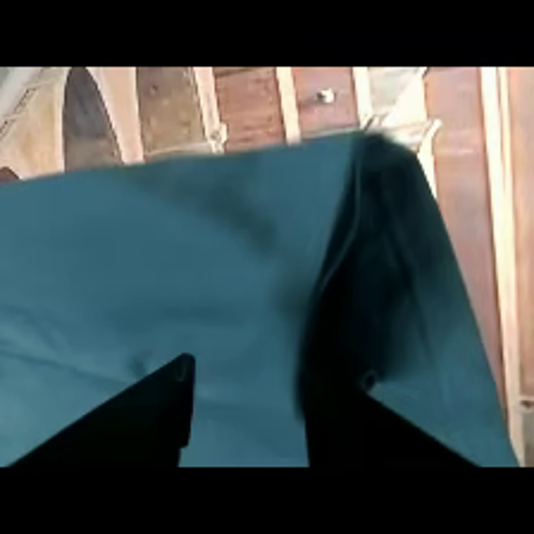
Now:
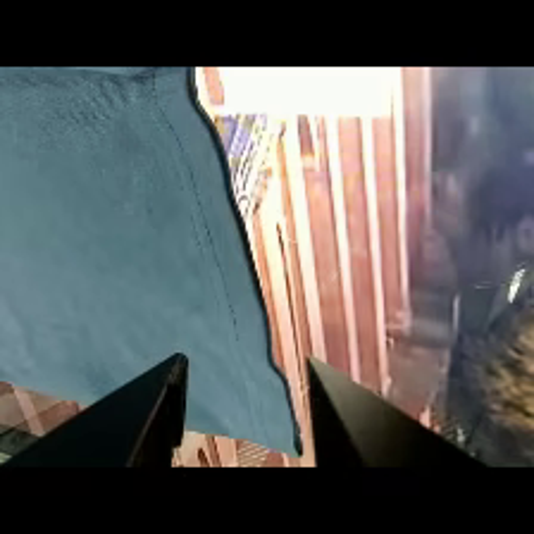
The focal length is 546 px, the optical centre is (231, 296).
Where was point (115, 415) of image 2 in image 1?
on the gripper
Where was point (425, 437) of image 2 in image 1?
on the gripper
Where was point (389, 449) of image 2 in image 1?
on the gripper
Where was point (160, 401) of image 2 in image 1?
on the gripper
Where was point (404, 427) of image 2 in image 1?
on the gripper
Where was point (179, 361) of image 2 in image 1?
on the gripper
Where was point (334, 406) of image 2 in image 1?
on the gripper
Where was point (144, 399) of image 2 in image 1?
on the gripper
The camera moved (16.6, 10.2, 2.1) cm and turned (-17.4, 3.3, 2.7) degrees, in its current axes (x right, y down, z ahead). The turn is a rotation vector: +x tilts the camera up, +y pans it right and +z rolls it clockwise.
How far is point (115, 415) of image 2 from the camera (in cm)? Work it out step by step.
In image 1: it moves with the camera, so can't triangulate
Depth: about 11.9 cm
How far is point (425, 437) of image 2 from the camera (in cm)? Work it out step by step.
In image 1: it moves with the camera, so can't triangulate
Depth: about 11.1 cm
